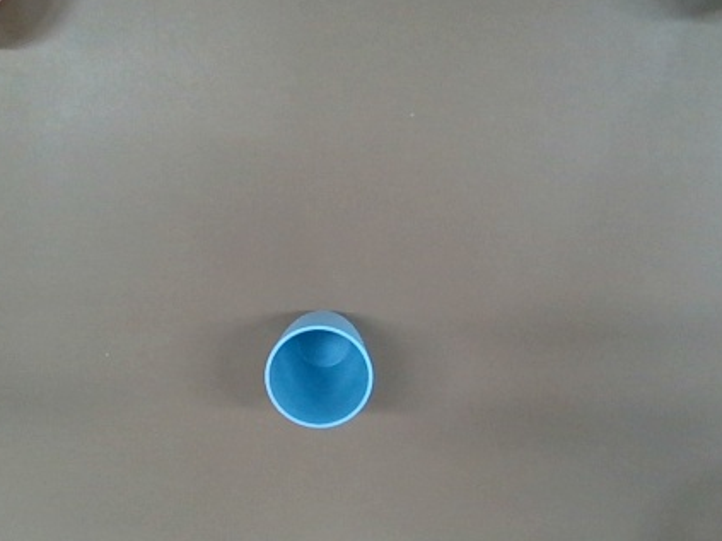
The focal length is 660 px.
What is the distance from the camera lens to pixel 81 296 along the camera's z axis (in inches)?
22.44

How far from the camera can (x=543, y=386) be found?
23.26 inches

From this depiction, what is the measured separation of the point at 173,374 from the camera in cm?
58.3

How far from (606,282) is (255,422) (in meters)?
0.334

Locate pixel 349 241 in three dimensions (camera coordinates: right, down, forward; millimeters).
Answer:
(-11, -24, 566)

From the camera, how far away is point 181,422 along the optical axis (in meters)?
0.591

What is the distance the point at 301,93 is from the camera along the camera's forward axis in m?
0.545

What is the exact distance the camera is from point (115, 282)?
22.38 inches

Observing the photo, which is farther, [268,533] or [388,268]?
[268,533]

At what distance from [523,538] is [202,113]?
48.3cm

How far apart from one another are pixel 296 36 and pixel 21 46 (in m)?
0.222

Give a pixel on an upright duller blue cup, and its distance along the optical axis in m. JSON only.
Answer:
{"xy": [318, 372], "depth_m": 0.570}

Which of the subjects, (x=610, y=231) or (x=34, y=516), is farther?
(x=34, y=516)

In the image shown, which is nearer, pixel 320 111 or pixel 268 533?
pixel 320 111

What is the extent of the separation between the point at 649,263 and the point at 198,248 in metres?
0.385

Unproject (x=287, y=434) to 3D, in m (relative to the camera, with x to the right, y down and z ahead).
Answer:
(-0.067, 0.151, 0.595)

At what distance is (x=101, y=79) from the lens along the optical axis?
1.771 feet

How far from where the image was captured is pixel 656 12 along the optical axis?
1.770 ft
